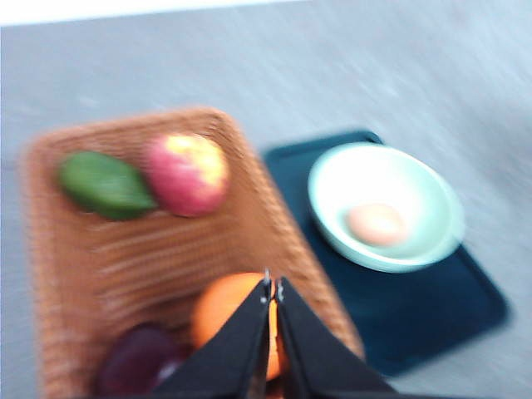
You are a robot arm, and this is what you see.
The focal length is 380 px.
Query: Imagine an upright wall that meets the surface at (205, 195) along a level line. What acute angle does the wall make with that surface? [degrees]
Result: 14
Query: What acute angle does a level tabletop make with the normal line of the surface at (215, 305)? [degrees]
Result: 64
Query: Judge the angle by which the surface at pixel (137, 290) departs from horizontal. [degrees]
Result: 1
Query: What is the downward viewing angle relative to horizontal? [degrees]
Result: 52
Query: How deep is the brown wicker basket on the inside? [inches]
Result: 2.2
